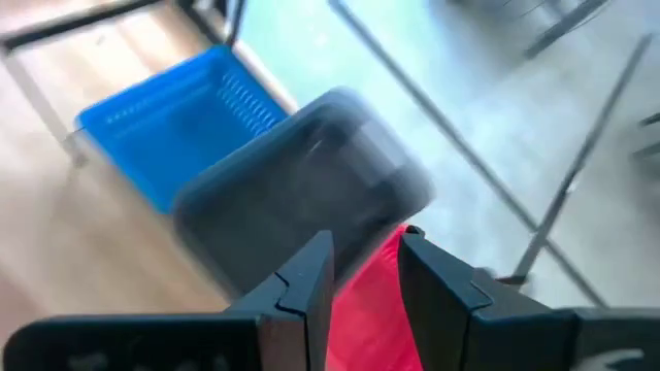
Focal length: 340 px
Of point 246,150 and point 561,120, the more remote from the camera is point 561,120.
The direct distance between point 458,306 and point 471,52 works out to 2.6 meters.
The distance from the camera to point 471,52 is 2.3 meters.
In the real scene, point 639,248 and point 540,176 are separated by 1.0 meters, point to point.
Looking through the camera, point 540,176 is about 2.2 meters away.
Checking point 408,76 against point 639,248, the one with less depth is point 408,76.
